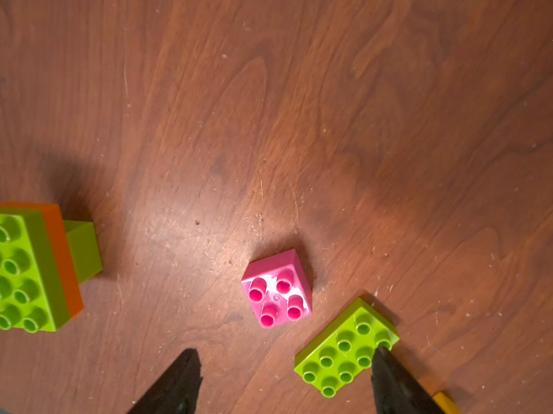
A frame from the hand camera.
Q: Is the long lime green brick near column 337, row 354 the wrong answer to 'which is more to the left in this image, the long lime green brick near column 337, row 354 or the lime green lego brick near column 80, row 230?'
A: yes
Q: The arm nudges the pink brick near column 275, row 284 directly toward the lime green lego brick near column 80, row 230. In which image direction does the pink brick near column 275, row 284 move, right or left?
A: left
